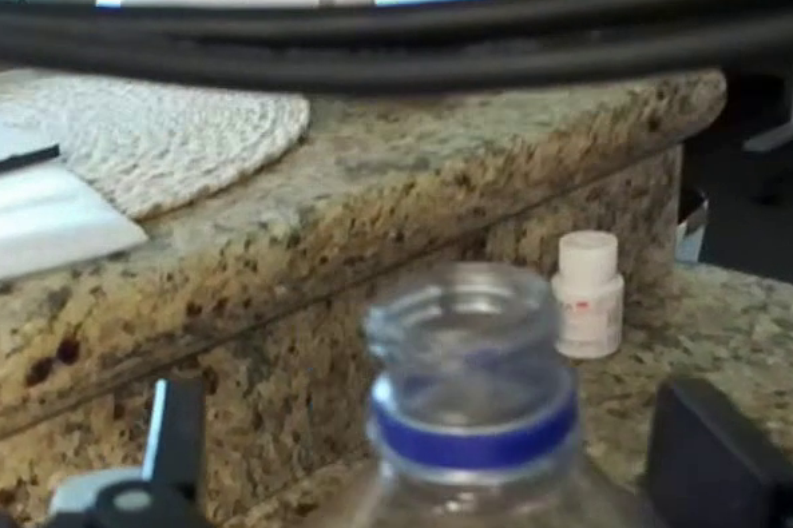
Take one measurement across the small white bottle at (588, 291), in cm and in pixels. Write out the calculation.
True size ≈ 6.4 cm
Opposite edges: (588, 230), (588, 360)
Size in pixels = 360 − 230 = 130 px
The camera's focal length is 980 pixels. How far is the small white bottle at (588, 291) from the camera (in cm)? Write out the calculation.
Depth = focal length × true size / size in pixels = 980 × 6.4 / 130 = 48.2 cm
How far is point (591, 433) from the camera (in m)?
0.429
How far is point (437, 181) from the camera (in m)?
0.408
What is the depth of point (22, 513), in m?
0.335
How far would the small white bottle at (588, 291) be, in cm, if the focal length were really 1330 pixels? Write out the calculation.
Depth = focal length × true size / size in pixels = 1330 × 6.4 / 130 = 65.5 cm
